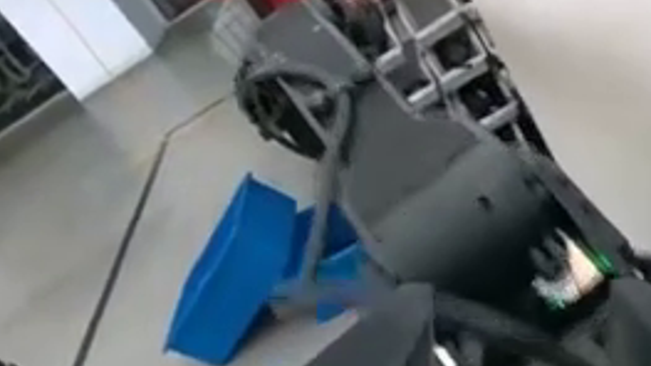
### How far does point (122, 307) lie from the point of view of this shot (meters)?
Around 3.45 m.

### Range to point (290, 179) (meters)?
Around 3.37 m.

### I want to know how far point (268, 194) is from the camera. Measure in meters.
Around 2.82 m.

### Tell me how far into the scene point (115, 246) sits, measured from the camera. Measure in meters.
Around 4.01 m.

### Farther one, point (169, 295) or point (459, 77)?
Point (169, 295).

### What distance is point (58, 352) from the camera at (meters)?
Around 3.42 m.

### What is the Euclidean distance between point (268, 194) and point (122, 307) (meters)?
Around 1.01 m.

